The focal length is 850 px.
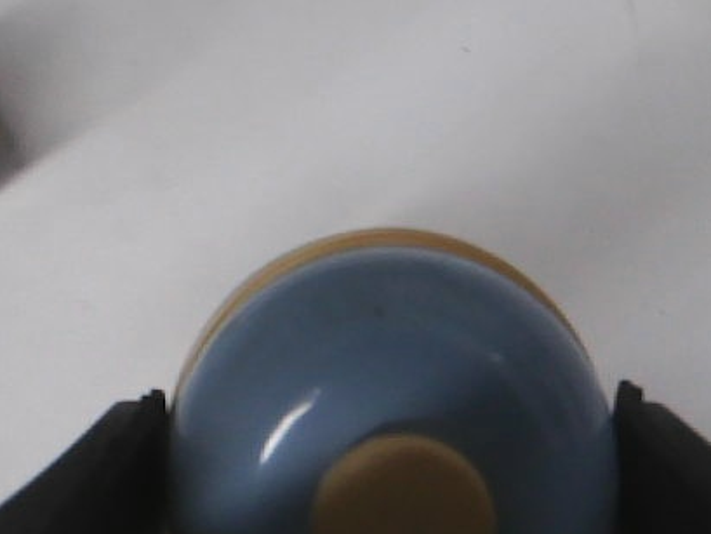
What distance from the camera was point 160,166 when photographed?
0.717 ft

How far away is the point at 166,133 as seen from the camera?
0.721 ft

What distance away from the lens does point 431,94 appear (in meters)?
0.219

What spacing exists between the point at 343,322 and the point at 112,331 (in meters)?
0.134

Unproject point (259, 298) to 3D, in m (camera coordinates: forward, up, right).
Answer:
(0.102, -0.004, -0.011)

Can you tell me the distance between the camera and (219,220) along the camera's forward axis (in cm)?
21.6

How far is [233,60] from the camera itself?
0.727 feet

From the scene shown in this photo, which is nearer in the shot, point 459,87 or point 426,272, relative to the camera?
point 426,272

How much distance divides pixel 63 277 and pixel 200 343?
0.115 m

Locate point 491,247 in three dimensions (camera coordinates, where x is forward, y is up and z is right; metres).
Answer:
(0.213, 0.005, 0.034)

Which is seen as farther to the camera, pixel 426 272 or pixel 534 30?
pixel 534 30

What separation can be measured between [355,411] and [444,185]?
0.133 meters

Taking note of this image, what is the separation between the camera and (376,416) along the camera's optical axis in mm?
89

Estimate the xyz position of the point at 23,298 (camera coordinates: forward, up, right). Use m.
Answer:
(0.215, -0.008, -0.082)

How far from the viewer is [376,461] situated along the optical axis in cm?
8.6

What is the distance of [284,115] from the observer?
0.219 m

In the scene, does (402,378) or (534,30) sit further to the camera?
(534,30)

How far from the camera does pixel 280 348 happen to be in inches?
3.71

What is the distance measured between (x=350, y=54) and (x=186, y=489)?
14.8 cm

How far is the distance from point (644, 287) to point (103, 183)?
13.8 cm

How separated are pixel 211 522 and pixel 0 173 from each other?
6.03 inches
